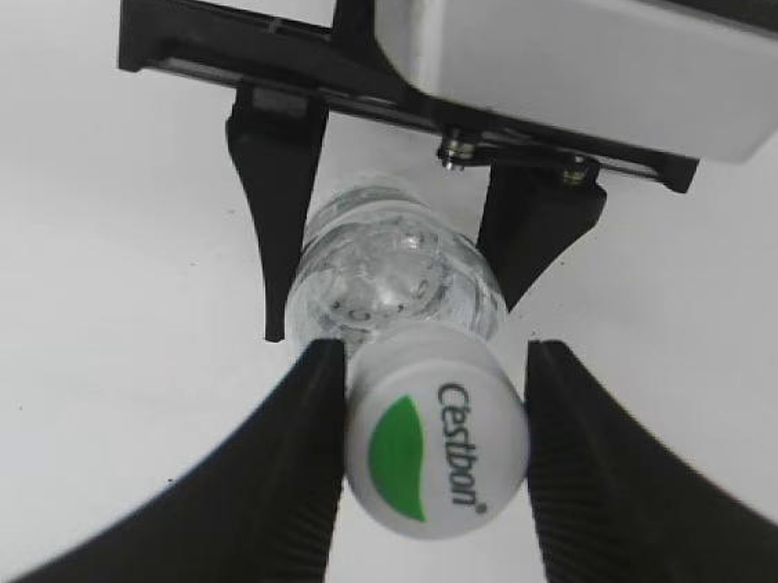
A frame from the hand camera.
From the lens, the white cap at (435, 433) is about 10 cm away.
